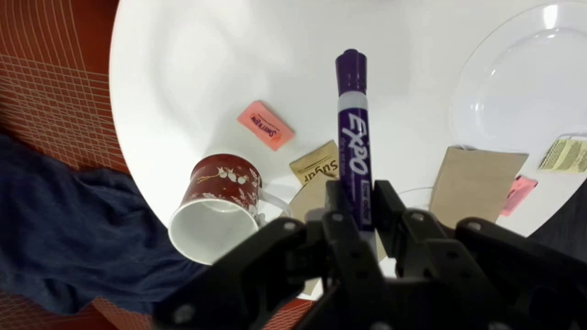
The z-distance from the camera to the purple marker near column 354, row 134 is 17 centimeters.
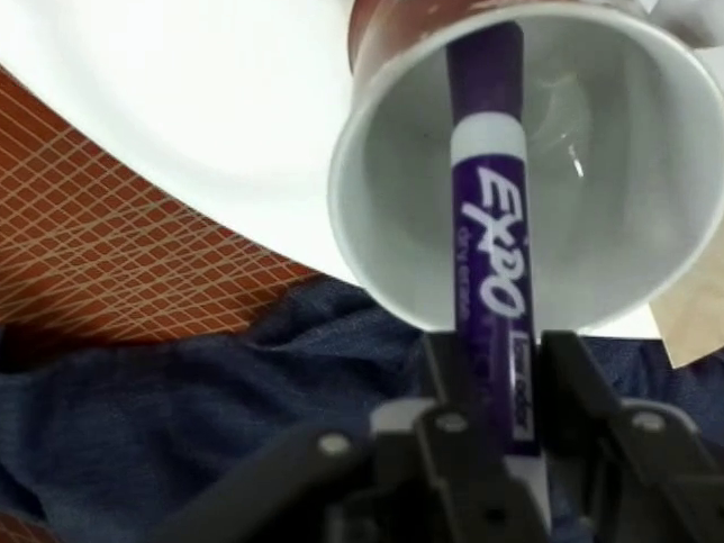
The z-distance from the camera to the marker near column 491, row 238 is 17 centimeters.
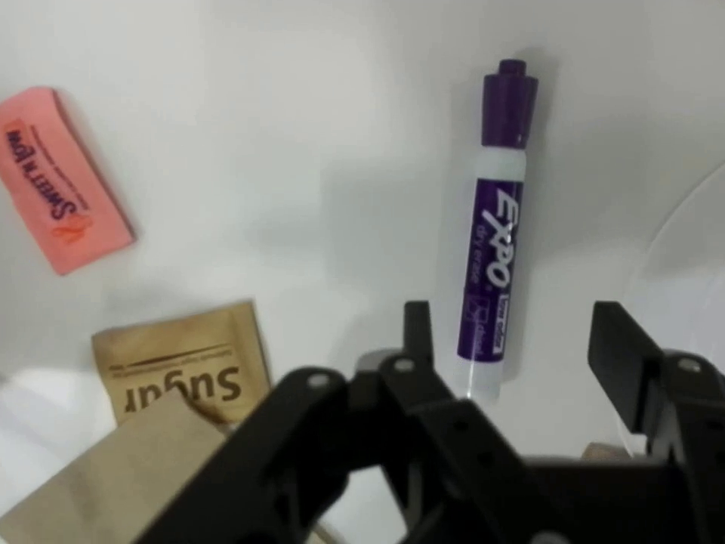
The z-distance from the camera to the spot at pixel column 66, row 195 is 20 centimeters.
